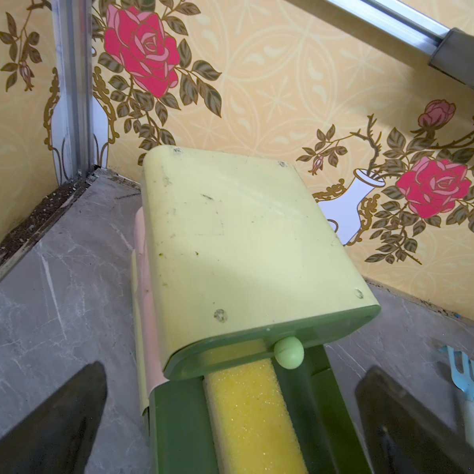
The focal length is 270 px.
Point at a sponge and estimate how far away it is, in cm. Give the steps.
Pixel: (252, 419)
Edges: (214, 435), (289, 415)
Size in the image = √((289 − 214)² + (435 − 415)²) = 78 px
Physical size ≈ 7.3 cm
Depth = focal length × physical size / size in the image = 270 × 7.3 / 78 = 25.3 cm
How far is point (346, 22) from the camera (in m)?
0.363
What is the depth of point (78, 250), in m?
0.422
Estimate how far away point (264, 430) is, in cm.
24.3
